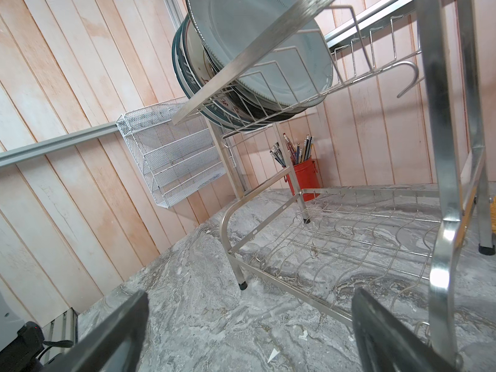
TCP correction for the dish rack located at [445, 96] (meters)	0.137 right and 0.072 up
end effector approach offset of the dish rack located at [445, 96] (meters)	0.090
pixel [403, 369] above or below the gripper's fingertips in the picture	below
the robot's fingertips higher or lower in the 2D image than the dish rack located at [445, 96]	lower
